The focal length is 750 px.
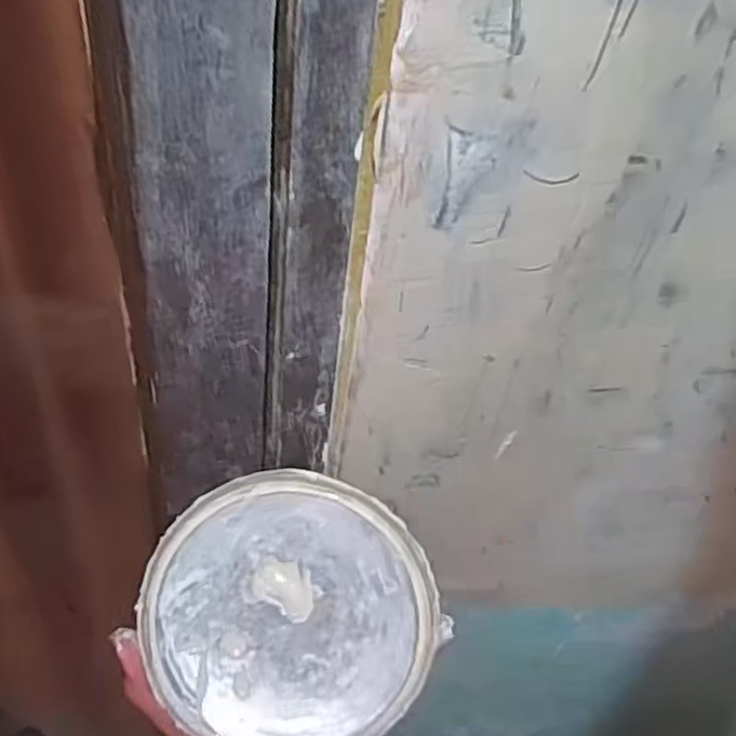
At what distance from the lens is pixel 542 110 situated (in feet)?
1.116

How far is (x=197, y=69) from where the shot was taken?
1.050 ft

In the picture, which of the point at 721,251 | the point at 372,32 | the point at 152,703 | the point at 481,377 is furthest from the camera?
the point at 481,377

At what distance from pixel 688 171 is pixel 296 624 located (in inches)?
11.58

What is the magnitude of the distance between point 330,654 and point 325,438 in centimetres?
13.4

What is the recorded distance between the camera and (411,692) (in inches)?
14.58

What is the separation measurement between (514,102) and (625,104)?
0.049 metres

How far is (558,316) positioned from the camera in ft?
1.375

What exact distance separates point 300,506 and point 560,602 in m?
0.301

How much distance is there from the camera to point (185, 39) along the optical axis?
1.022ft

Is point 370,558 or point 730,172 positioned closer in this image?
point 730,172

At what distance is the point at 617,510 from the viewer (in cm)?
54.3

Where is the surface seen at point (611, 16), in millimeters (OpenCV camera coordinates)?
(97, -141, 316)

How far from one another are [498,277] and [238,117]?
152mm

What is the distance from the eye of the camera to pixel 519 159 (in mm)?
355

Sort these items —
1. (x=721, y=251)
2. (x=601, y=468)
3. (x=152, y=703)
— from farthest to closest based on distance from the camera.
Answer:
1. (x=601, y=468)
2. (x=721, y=251)
3. (x=152, y=703)

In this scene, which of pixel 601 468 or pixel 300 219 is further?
pixel 601 468

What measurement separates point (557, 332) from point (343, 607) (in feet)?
0.629

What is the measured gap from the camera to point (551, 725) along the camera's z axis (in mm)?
799

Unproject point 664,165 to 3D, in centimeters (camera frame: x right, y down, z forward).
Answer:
(13.7, -9.3, 36.3)

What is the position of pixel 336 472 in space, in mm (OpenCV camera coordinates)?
(-20, 67, 479)

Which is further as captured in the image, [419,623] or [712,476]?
[712,476]

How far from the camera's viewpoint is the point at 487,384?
0.446 metres
